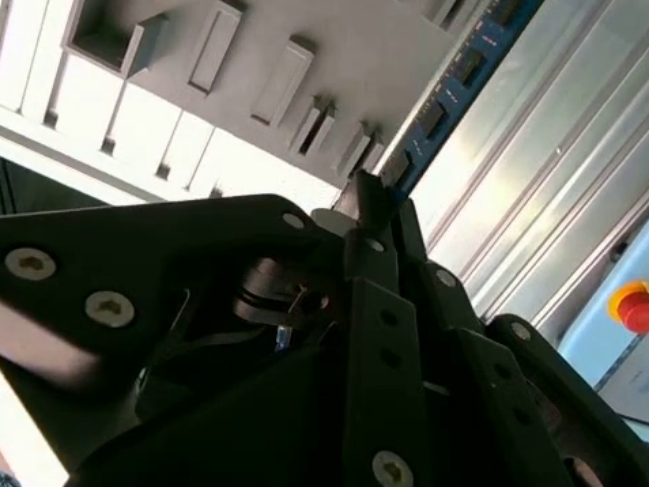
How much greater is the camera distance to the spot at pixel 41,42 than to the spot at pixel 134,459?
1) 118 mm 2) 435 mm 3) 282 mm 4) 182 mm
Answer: 3
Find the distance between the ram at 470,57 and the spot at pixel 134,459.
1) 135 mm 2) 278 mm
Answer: 1
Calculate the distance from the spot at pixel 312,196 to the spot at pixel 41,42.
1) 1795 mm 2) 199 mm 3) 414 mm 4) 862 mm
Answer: 2
